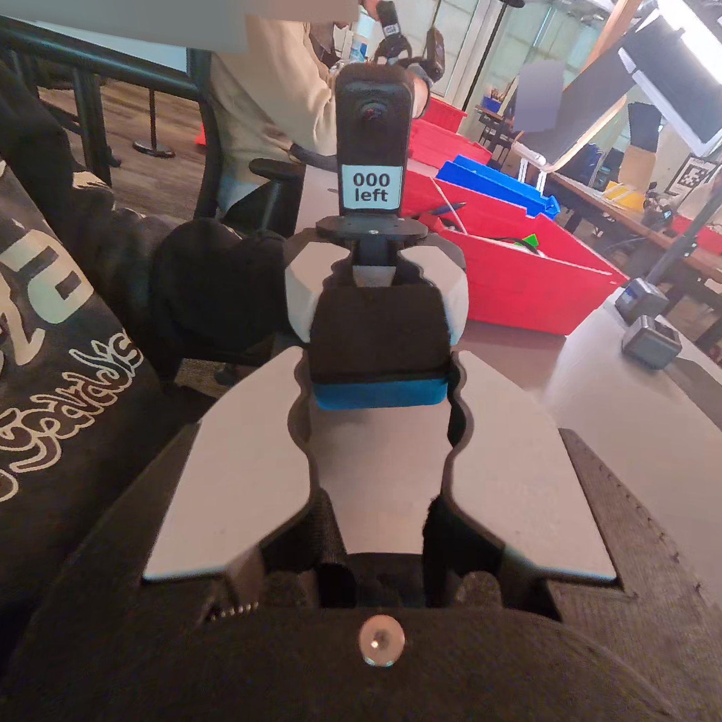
From the lens, the spot at (684, 381) is about 0.54 m away.
Relative to the camera, the spot at (232, 71) sits at a depth of 0.83 m.
Of the spot at (574, 229) and the seated person at (270, 95), the one in front from the camera's view is the seated person at (270, 95).
The spot at (271, 545) has a depth from the camera of 0.07 m.
The camera sees the spot at (441, 573) at a depth of 0.20 m.
In the depth comparison of the spot at (346, 114) and the spot at (571, 273), the closer one is the spot at (346, 114).
